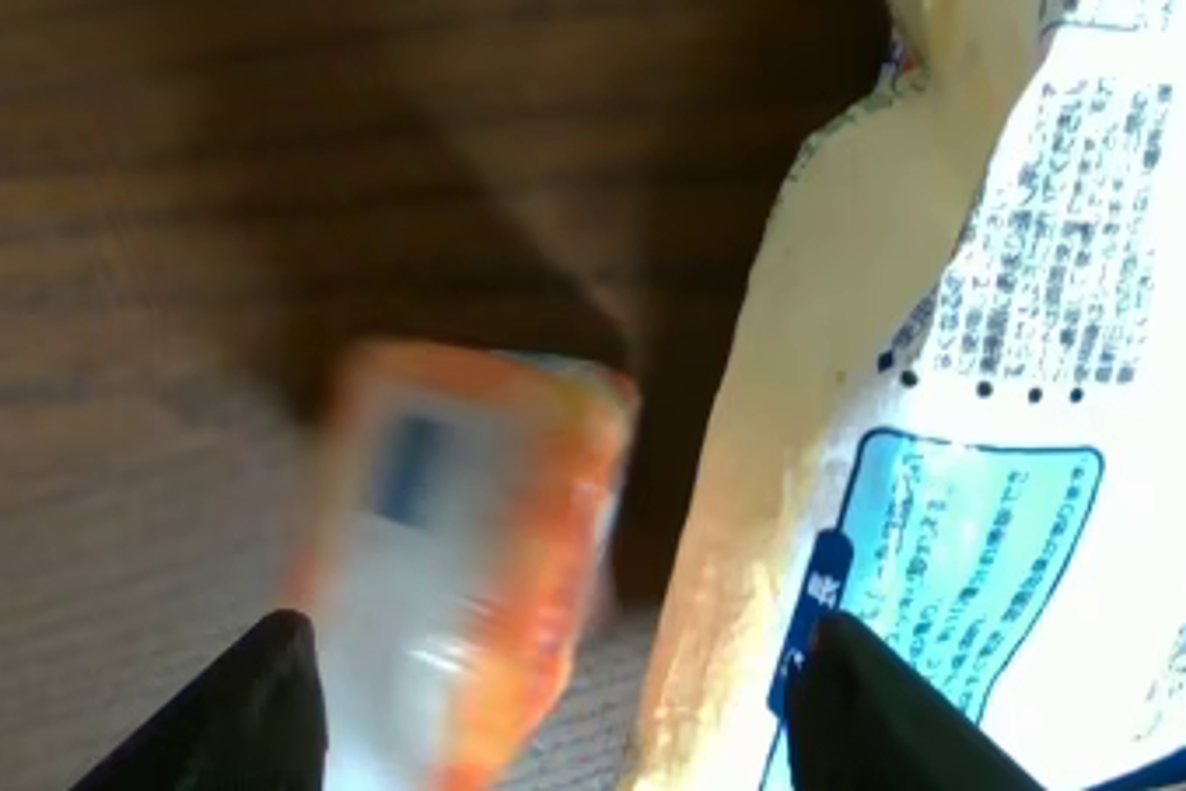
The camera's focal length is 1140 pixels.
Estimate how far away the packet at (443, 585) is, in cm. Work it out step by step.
Real size ≈ 4.1 cm
Edge pixels: (301, 553), (581, 617)
Apparent size = √((581 - 301)² + (617 - 553)²) = 287 px
Depth = focal length · real size / apparent size = 1140 · 4.1 / 287 = 16.3 cm
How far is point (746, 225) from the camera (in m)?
0.20
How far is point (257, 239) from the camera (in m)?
0.19
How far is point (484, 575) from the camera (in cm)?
15.6
